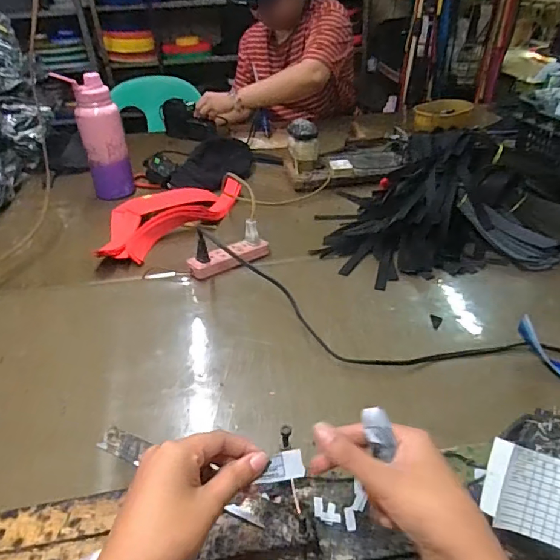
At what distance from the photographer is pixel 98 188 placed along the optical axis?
107.4 centimetres

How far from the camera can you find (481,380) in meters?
0.571

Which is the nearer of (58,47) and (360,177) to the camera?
(360,177)

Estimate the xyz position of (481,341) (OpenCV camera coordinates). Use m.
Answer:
(0.271, 0.083, 0.630)

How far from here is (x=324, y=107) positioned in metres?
1.541

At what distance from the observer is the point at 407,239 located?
0.803 meters

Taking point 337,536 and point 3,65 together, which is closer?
point 337,536

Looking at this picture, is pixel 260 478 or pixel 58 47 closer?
pixel 260 478

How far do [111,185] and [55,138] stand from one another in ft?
1.385

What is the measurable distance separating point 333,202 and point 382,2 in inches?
72.96

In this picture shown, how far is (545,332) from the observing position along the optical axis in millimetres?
646

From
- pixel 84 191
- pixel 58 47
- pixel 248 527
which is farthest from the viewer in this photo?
pixel 58 47

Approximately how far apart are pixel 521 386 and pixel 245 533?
36.4 cm

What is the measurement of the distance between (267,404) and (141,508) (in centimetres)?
27.4

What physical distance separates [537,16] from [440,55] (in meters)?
0.739

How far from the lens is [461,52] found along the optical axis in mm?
2088

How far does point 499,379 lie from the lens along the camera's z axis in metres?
0.567

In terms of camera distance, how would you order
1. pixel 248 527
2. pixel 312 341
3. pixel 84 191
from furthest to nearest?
pixel 84 191
pixel 312 341
pixel 248 527

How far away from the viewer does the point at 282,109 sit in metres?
1.570

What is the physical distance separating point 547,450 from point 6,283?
860 mm

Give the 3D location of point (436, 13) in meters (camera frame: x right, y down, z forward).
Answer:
(0.617, -1.047, 1.834)

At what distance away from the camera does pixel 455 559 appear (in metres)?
0.273

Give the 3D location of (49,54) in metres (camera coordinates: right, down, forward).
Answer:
(-1.079, -1.054, 2.184)
